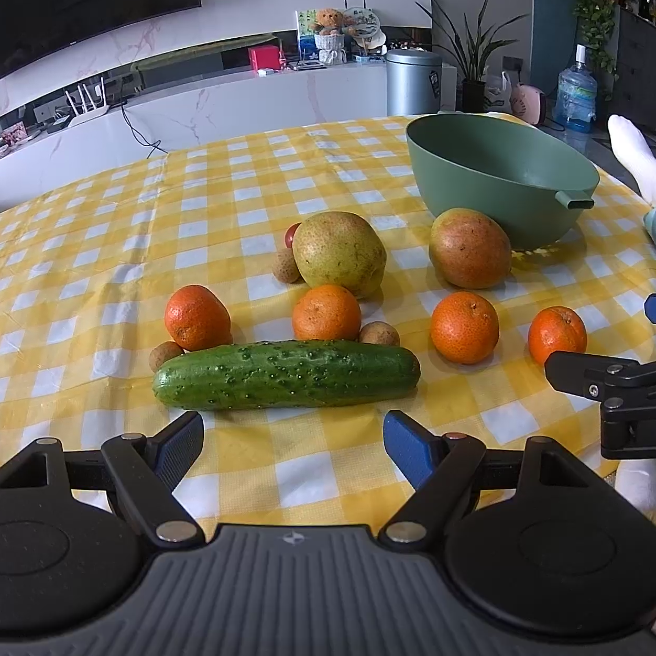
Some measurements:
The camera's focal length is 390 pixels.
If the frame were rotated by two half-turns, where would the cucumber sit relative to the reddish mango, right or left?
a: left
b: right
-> a
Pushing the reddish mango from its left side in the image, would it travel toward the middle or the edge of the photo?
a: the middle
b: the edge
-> b
